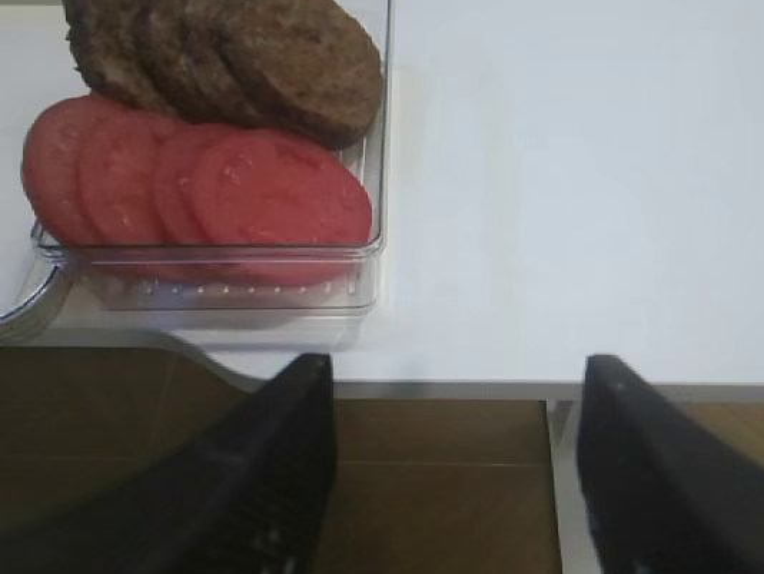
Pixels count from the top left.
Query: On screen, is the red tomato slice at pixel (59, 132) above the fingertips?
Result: Yes.
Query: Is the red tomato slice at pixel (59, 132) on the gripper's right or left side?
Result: Left.
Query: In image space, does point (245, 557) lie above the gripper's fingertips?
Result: No.
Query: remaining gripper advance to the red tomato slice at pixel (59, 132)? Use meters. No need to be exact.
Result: ~0.17 m.
